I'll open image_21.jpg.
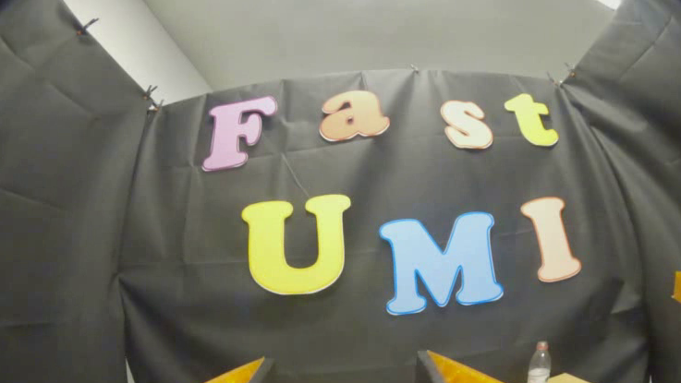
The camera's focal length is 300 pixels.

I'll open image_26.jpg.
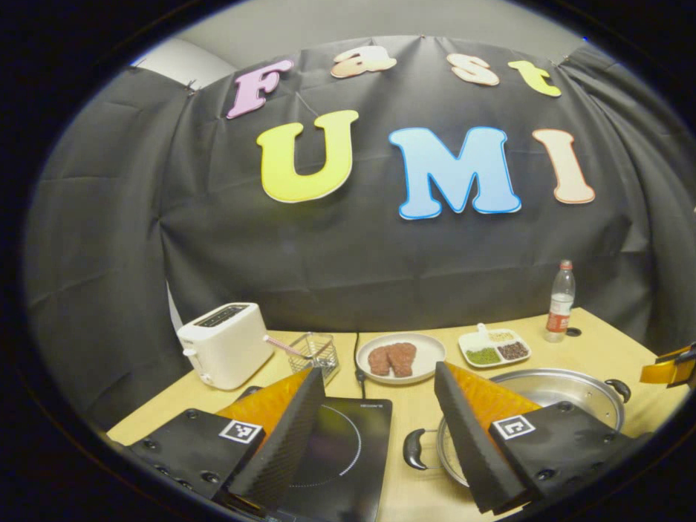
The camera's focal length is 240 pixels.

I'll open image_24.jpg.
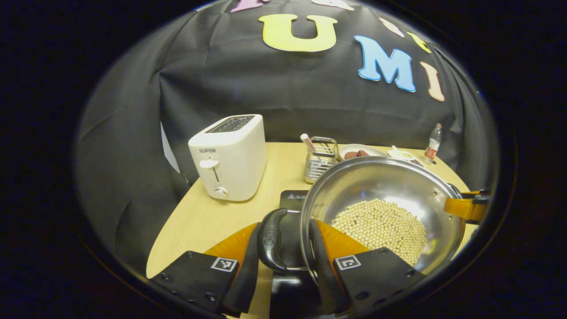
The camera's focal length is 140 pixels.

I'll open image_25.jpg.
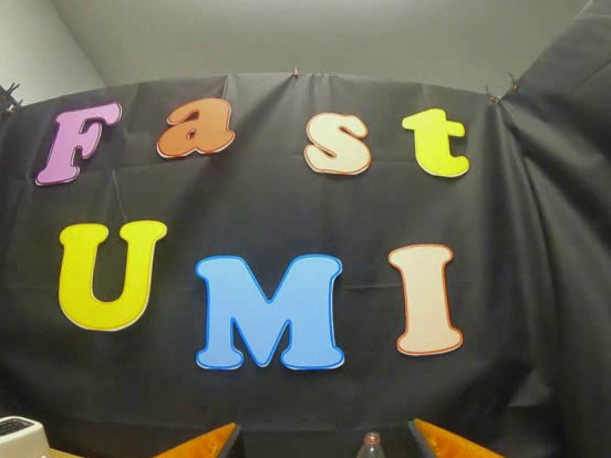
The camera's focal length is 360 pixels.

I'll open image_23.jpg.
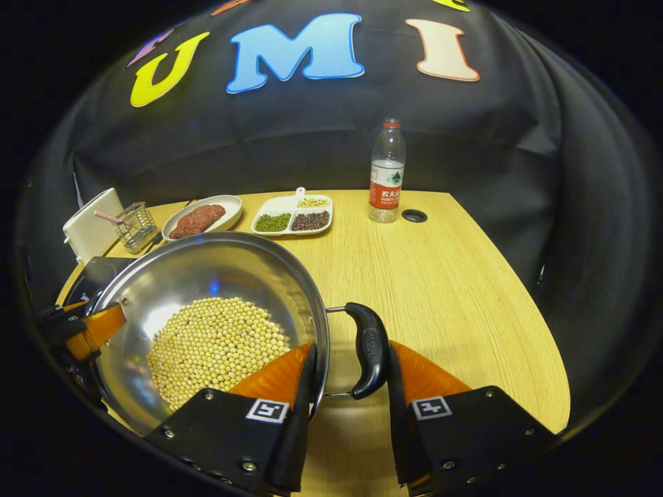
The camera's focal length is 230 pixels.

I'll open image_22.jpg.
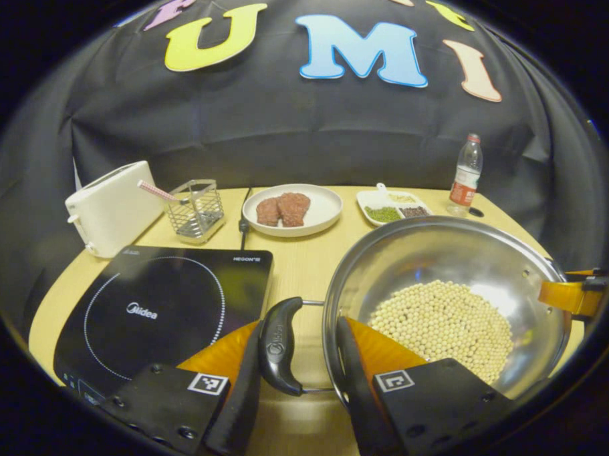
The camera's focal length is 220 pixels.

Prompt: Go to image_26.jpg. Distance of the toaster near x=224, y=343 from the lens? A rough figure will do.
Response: 46 centimeters

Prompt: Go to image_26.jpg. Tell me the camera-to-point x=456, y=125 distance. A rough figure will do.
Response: 58 centimeters

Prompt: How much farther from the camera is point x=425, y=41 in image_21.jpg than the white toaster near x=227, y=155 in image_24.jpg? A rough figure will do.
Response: 217 centimeters

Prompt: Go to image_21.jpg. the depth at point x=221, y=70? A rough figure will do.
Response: 280 centimeters

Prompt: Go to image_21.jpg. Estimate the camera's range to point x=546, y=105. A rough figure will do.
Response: 111 centimeters

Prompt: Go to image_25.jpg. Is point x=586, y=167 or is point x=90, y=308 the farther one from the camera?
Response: point x=90, y=308

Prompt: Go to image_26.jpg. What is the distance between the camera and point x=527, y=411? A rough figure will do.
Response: 6 centimeters

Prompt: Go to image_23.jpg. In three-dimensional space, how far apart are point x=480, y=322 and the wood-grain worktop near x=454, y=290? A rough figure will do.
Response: 7 centimeters

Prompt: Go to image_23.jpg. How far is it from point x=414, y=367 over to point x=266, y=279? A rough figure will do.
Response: 17 centimeters

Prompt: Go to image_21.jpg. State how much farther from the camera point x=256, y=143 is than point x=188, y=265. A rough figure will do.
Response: 22 centimeters

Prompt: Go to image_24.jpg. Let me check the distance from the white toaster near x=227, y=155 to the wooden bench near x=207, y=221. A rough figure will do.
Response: 19 centimeters

